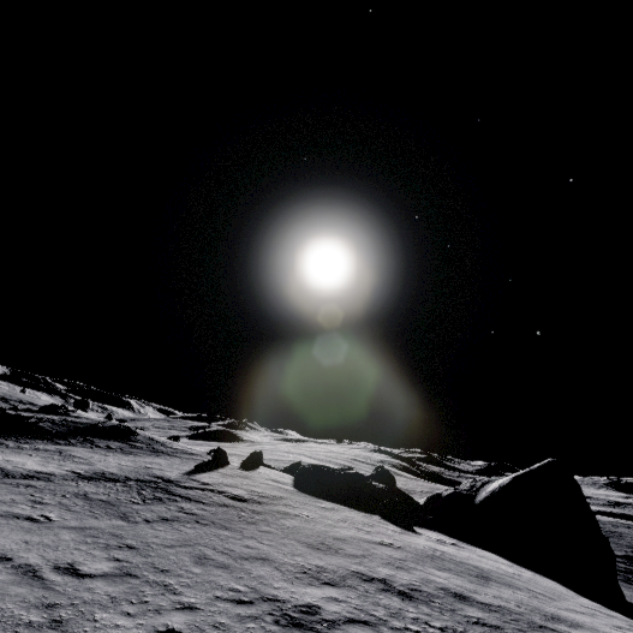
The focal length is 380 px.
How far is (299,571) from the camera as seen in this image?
35.5 ft

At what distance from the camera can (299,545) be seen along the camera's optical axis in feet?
43.6

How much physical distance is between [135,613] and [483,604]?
9212 mm

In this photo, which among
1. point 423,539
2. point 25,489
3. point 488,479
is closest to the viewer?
point 25,489

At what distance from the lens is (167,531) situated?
42.1 ft

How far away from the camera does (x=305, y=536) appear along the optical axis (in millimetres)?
14580

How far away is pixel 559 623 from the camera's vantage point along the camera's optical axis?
10.2 meters

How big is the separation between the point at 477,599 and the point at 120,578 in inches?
383

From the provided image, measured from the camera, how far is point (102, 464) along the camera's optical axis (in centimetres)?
2393

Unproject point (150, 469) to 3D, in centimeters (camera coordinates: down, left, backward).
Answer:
(993, 1048, -2446)

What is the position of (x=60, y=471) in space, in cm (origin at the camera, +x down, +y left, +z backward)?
(833, 1339, -2038)

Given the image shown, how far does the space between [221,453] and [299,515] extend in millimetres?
14687

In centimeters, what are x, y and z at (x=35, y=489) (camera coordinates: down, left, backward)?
(733, 1162, -1611)

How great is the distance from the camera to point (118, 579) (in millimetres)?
8790

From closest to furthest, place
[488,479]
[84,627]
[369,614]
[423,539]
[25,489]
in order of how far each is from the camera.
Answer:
[84,627] < [369,614] < [25,489] < [423,539] < [488,479]

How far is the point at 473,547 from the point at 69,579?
19.5 metres

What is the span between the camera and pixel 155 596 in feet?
26.9

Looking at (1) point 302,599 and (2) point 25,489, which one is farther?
(2) point 25,489

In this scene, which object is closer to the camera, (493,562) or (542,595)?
(542,595)

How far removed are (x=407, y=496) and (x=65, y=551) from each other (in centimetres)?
2476

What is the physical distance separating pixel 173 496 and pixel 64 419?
84.4 feet

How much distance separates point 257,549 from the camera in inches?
482

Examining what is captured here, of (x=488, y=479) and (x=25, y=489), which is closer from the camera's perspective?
(x=25, y=489)
